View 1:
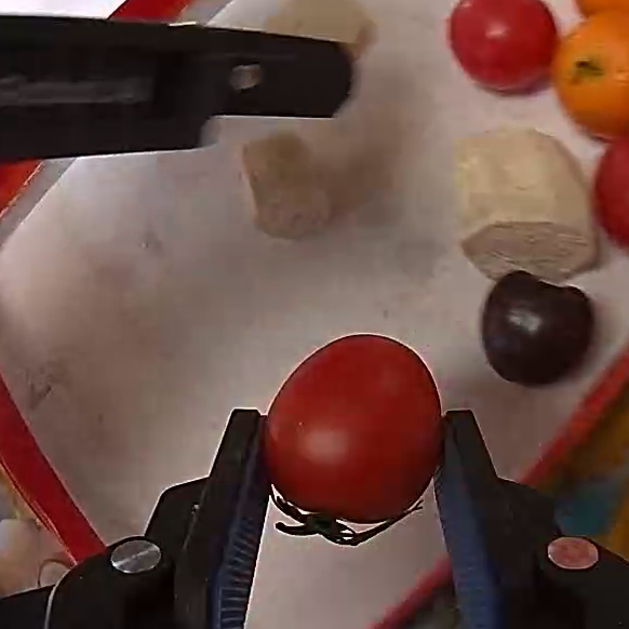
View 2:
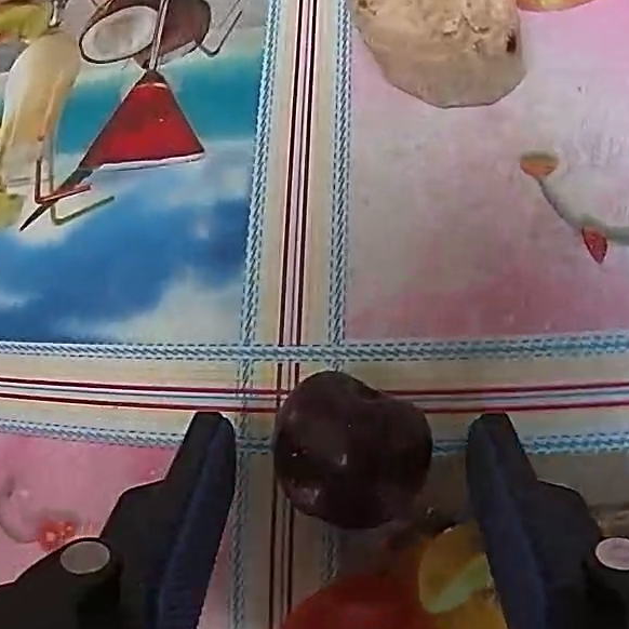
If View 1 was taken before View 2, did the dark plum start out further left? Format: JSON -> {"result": "no"}
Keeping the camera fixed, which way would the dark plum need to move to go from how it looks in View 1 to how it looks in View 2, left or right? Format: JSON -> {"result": "left"}
